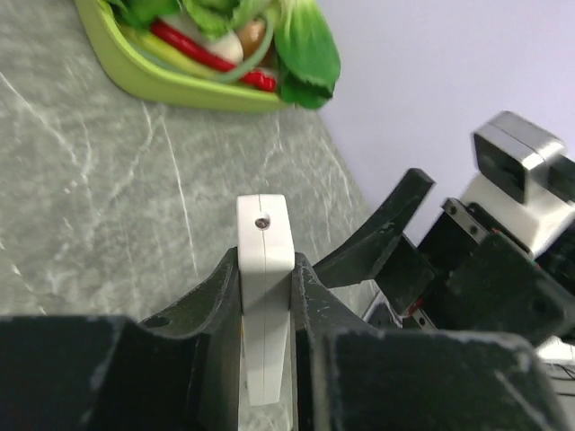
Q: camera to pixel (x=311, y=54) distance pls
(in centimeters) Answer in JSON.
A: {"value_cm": 47.1}
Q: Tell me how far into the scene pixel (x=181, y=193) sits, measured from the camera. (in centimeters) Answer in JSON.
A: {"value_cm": 42.6}
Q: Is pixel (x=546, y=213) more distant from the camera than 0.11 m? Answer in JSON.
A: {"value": true}
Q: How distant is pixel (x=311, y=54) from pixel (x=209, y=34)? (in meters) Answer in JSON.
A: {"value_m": 0.141}
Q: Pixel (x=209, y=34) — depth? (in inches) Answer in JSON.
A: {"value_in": 15.7}
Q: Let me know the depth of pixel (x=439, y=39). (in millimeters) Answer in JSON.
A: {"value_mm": 599}
